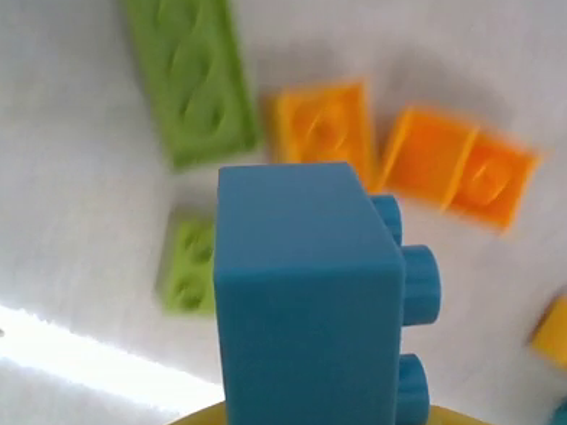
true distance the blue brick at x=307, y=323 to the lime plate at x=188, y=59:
14 cm.
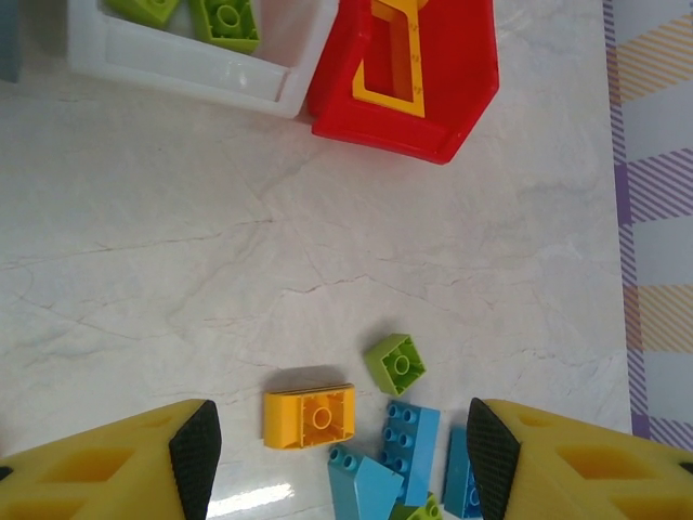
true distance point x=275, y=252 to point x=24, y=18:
18 cm.
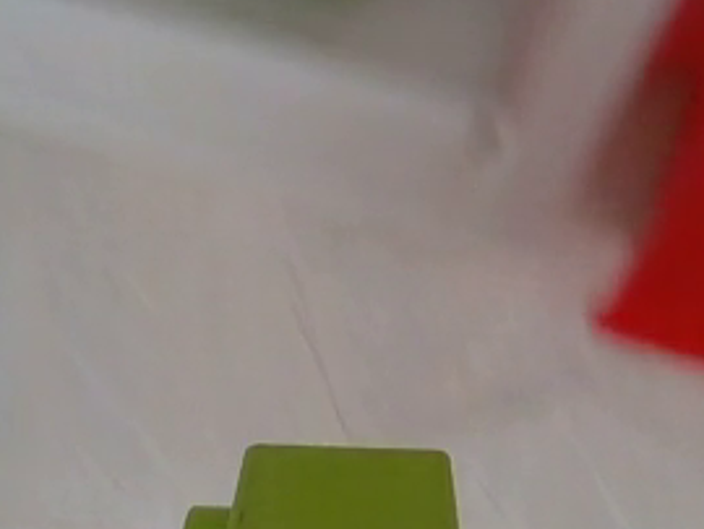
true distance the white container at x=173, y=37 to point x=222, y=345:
7 cm.
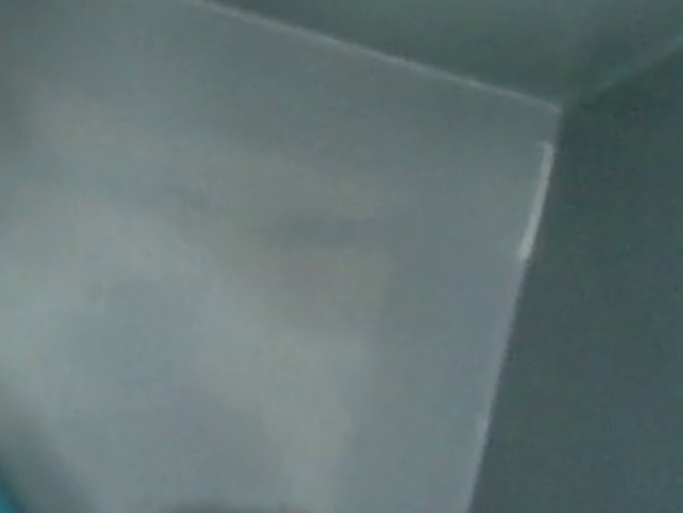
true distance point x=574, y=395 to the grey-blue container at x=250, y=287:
7 cm.
